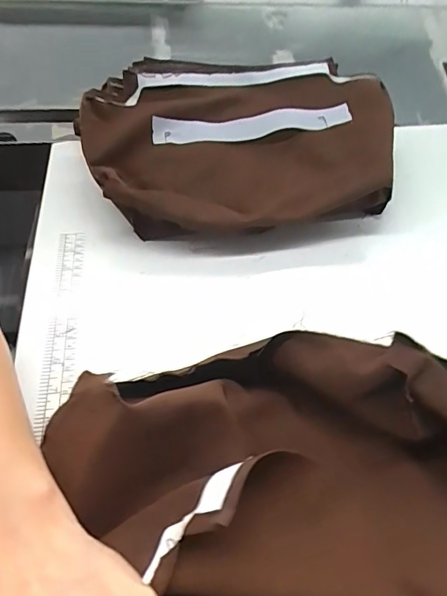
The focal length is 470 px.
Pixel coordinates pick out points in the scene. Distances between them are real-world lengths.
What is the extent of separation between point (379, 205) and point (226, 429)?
0.305 meters

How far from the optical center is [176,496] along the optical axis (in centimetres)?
24.2

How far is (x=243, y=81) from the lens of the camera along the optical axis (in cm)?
53.7

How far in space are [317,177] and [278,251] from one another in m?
0.082

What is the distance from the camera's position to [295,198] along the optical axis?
1.432ft

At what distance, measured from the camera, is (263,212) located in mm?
432

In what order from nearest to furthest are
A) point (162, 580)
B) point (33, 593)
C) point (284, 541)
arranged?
point (33, 593), point (162, 580), point (284, 541)

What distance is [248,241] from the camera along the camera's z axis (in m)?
0.426

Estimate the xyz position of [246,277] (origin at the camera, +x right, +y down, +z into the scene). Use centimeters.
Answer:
(2.1, -1.9, 42.1)

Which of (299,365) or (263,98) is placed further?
(263,98)

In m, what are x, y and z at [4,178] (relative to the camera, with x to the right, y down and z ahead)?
(-0.289, -0.158, 0.620)

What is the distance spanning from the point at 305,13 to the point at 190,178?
0.562 m

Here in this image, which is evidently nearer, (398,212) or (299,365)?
(299,365)

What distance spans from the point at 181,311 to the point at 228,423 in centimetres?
19.5

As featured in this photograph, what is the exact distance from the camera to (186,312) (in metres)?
0.457

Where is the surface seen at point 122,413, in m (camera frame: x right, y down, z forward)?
(-0.054, 0.062, 0.248)

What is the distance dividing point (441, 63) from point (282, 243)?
0.653 m

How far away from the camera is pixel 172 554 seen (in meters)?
0.222

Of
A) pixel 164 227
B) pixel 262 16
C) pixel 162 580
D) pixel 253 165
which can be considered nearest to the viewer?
pixel 162 580

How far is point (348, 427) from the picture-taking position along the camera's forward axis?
0.292 m

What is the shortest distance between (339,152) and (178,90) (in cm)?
19.1

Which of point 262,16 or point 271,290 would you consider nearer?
point 271,290

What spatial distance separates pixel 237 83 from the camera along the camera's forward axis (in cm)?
53.9
